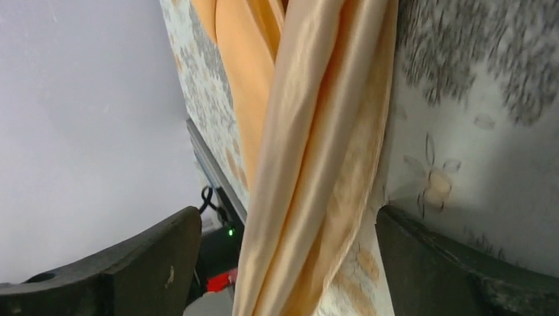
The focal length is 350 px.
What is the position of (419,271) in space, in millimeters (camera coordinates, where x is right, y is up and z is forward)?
(40, -33, 97)

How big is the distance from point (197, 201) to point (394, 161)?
0.744 metres

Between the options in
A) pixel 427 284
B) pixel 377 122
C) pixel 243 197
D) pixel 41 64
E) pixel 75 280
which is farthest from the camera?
pixel 41 64

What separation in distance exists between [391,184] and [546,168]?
61mm

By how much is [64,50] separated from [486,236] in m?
0.630

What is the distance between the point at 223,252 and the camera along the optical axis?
47.0cm

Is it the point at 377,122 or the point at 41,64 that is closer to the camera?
the point at 377,122

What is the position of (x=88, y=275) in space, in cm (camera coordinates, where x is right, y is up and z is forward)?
(-4.1, -2.5, 7.5)

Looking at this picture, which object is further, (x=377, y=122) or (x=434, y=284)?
(x=377, y=122)

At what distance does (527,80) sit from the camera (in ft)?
0.255

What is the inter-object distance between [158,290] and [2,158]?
0.650m

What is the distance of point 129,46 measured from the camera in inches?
23.36

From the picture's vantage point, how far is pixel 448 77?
0.320 feet

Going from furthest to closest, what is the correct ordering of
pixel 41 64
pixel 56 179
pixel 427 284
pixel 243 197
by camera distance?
1. pixel 56 179
2. pixel 41 64
3. pixel 243 197
4. pixel 427 284

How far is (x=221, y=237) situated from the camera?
47.7cm

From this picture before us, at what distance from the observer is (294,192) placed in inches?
5.46

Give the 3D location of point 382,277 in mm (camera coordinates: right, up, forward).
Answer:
(51, -59, 169)

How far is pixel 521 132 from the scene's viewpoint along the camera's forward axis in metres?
0.083

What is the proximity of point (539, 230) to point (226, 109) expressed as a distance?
29.8 cm

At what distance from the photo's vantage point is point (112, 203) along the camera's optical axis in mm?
725

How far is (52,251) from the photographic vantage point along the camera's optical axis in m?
0.716

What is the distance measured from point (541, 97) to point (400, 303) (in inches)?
2.97

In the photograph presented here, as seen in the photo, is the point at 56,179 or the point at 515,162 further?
the point at 56,179
